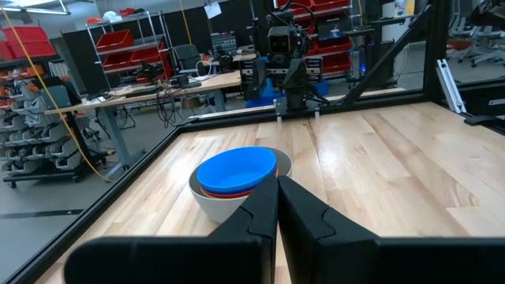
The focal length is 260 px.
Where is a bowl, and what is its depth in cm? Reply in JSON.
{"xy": [229, 177], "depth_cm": 40.8}
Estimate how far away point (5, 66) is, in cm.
211.8
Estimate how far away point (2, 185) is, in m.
2.751
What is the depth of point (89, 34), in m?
4.383
